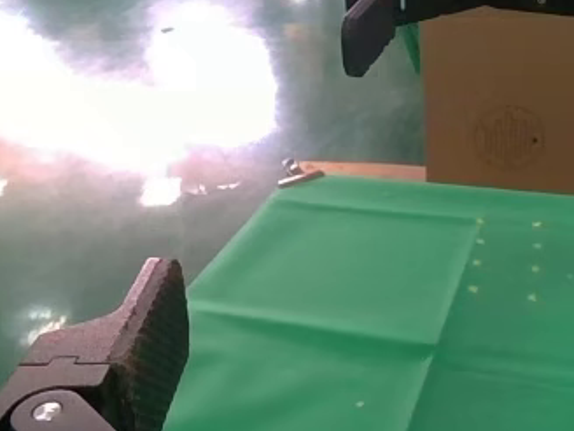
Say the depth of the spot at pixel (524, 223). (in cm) ~100.5 centimeters
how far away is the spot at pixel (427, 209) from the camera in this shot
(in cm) ~104.6 centimeters
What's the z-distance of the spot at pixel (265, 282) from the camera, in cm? ~92.7 centimeters
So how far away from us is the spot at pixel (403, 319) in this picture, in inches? ~33.5 inches
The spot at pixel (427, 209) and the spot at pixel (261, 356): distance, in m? ~0.358 meters
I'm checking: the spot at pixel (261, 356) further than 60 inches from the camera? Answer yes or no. no
